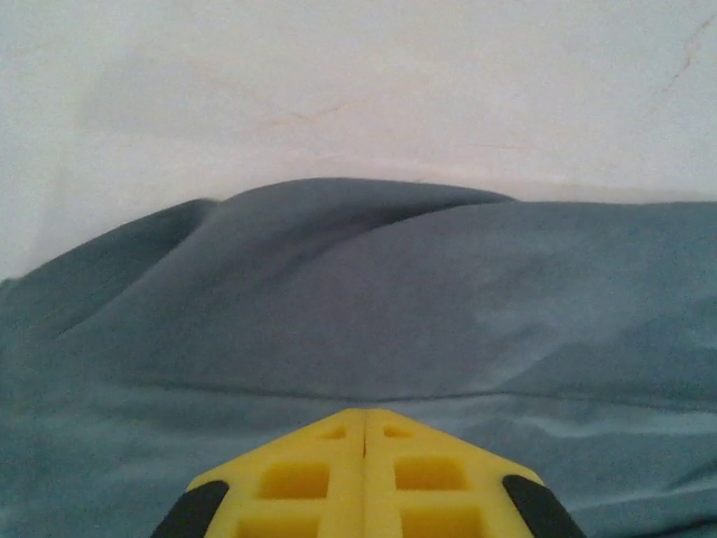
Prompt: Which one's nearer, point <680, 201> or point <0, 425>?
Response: Between point <680, 201> and point <0, 425>, the one that comes first in depth is point <0, 425>.

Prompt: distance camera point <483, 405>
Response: Seen from the camera, point <483, 405> lies at a depth of 6.8 in.

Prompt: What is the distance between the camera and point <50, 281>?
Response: Point <50, 281> sits 5.4 in from the camera.

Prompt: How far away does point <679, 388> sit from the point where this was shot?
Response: Point <679, 388> lies at roughly 7.8 in from the camera.

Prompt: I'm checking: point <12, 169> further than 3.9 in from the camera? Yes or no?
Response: yes

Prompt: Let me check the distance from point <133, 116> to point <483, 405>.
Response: In the real scene, point <133, 116> and point <483, 405> are separated by 6.6 in, point to point.

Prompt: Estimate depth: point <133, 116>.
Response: The camera is separated from point <133, 116> by 5.9 in.

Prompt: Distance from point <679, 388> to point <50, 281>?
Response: In the real scene, point <50, 281> and point <679, 388> are separated by 10.0 in, point to point.

